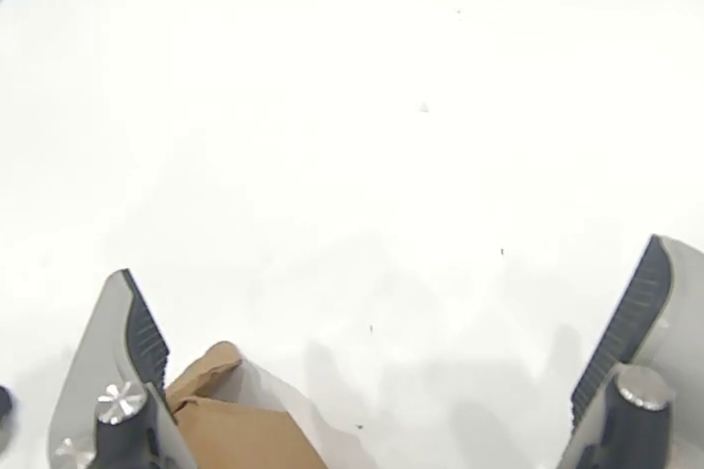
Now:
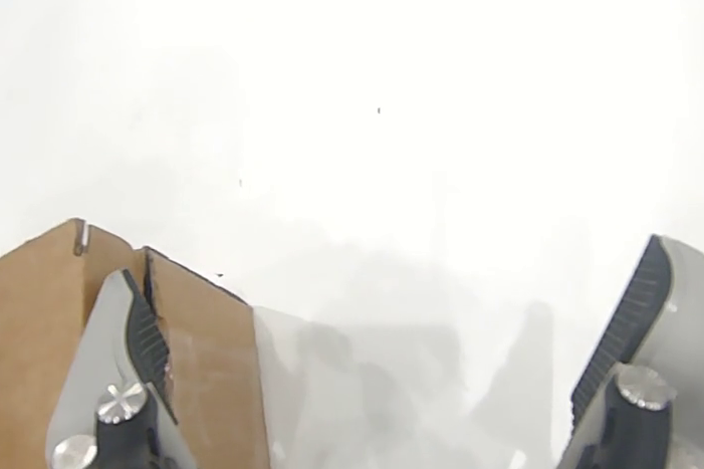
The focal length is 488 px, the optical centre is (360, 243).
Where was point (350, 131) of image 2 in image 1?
[476, 273]
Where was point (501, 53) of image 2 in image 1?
[625, 186]
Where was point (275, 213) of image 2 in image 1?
[409, 361]
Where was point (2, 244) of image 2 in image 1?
hidden
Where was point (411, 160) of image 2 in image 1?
[542, 304]
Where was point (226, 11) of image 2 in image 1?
[338, 148]
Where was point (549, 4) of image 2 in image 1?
[670, 129]
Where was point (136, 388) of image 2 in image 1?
on the gripper
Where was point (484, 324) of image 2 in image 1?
out of view
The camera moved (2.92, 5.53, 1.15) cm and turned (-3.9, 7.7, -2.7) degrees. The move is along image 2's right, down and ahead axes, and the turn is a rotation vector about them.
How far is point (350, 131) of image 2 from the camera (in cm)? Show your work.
Same point in image 1: (476, 273)
Lens distortion: small
With the camera's turn undone = (476, 273) rotated by (3.9, -7.7, 2.7) degrees = (408, 243)
Shift in y = 243 - 131 = 112 px
Pixels from centre = 243 - 243 = 0 px
Depth = (focal length · move down - pixels from centre · move ahead) / shift = (488 · 5.53 - 0 · 1.15) / 112 = (2698.64 - 0) / 112 = 2698.64 / 112 = 24.1 cm
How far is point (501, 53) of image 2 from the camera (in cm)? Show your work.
Same point in image 1: (625, 186)
Lens distortion: small
With the camera's turn undone = (625, 186) rotated by (3.9, -7.7, 2.7) degrees = (550, 167)
Shift in y = 167 - 53 = 114 px
Pixels from centre = 167 - 243 = -76 px
Depth = (focal length · move down - pixels from centre · move ahead) / shift = (488 · 5.53 - (-76) · 1.15) / 114 = (2698.64 - (-87.4)) / 114 = 2786.04 / 114 = 24.4 cm
